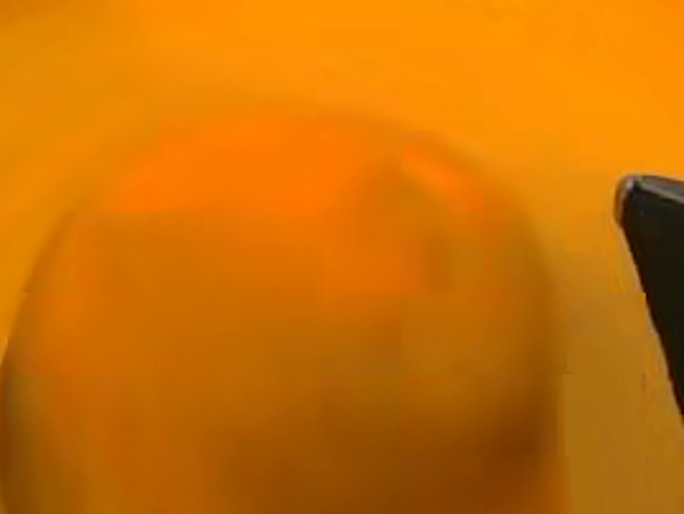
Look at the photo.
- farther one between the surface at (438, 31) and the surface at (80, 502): surface at (438, 31)
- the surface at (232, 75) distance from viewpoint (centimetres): 20.7
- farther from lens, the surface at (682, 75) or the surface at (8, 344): surface at (682, 75)
